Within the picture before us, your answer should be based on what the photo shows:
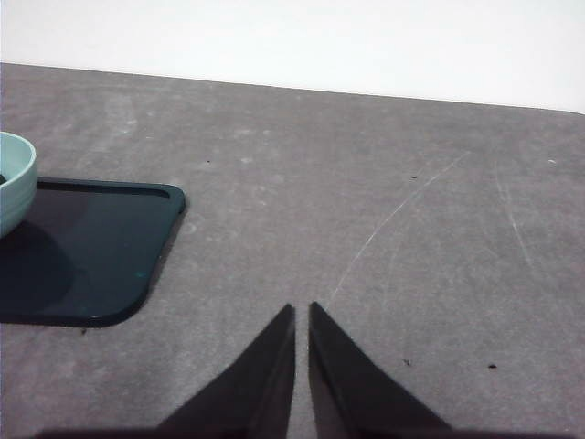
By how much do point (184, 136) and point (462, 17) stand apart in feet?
1.556

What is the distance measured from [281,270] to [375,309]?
0.075m

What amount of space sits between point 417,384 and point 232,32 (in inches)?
23.78

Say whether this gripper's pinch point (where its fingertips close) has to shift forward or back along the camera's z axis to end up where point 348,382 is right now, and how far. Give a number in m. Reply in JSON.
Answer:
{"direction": "back", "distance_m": 0.044}

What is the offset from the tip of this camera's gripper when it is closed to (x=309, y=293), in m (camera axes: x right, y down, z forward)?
(0.006, 0.024, 0.173)

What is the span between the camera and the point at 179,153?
46.0 centimetres

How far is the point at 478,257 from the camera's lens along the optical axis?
349 millimetres

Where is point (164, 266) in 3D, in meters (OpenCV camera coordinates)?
(-0.100, 0.036, 0.305)

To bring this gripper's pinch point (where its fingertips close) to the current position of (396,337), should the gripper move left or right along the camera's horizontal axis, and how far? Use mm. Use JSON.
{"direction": "right", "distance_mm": 62}

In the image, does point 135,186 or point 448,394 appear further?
point 135,186

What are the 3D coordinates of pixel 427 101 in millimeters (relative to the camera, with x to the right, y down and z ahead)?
(217, -200, 705)

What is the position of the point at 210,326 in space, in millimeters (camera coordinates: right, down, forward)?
(-57, 69, 264)

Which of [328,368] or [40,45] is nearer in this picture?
[328,368]

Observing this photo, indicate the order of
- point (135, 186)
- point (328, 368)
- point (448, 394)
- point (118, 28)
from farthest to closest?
1. point (118, 28)
2. point (135, 186)
3. point (448, 394)
4. point (328, 368)

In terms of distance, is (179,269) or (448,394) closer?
(448,394)

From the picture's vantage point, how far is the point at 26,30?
2.171 ft

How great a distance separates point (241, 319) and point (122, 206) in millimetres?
165

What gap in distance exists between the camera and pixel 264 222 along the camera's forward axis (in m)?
0.363

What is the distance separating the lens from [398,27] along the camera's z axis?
65.9 cm

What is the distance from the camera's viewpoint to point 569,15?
0.641m

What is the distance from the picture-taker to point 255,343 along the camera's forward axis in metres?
0.096

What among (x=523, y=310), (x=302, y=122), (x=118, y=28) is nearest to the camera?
(x=523, y=310)

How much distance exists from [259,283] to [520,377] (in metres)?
0.177

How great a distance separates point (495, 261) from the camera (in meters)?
0.346

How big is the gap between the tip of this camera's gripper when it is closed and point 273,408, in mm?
41

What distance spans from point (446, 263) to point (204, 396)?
29.7 cm

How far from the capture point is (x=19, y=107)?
1.727 ft
